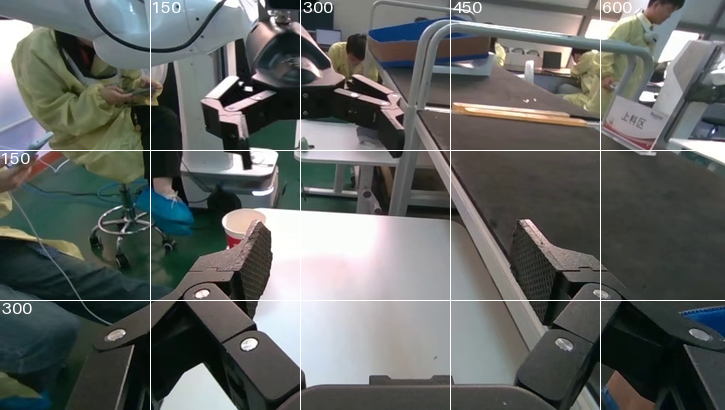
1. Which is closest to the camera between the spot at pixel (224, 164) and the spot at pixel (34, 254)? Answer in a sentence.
I'd say the spot at pixel (34, 254).
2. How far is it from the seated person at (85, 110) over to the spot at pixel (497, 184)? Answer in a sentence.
I get 1.59 m.
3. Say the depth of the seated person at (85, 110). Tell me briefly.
Roughly 1.46 m from the viewpoint.
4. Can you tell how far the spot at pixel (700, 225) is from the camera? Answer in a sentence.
The spot at pixel (700, 225) sits about 0.62 m away.
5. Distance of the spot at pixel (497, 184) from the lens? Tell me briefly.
0.70 m or so.
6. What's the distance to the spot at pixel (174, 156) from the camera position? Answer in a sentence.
It's about 1.65 m away.
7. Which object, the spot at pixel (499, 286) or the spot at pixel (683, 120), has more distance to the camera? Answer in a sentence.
The spot at pixel (683, 120) is deeper.
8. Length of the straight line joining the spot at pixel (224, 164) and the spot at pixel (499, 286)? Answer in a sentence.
I get 1.93 m.
